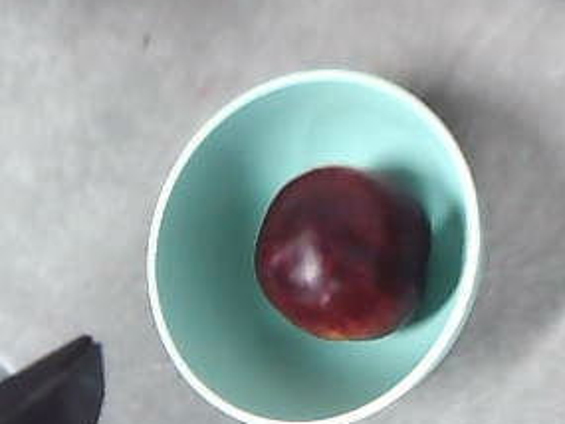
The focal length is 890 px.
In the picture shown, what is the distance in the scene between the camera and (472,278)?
0.28 m

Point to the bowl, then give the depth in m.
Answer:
(219, 343), 0.328 m

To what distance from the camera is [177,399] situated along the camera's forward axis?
0.37 meters

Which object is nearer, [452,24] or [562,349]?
[562,349]

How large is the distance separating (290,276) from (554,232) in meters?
0.10

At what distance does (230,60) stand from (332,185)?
11.9cm

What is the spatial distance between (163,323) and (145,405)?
7.1cm

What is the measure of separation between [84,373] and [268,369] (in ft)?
0.68

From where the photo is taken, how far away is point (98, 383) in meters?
0.13

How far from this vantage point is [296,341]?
34.0 cm

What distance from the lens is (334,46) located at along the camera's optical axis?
37.3 cm

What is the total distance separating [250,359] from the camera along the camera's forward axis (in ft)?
1.07

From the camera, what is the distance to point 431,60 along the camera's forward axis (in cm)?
35.1

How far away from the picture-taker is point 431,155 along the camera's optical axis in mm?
318

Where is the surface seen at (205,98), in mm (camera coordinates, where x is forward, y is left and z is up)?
(397, 34, 50)

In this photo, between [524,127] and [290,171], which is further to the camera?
[290,171]

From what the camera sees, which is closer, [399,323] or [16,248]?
[399,323]

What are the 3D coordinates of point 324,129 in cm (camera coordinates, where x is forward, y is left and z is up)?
(33.9, -1.6, 3.1)
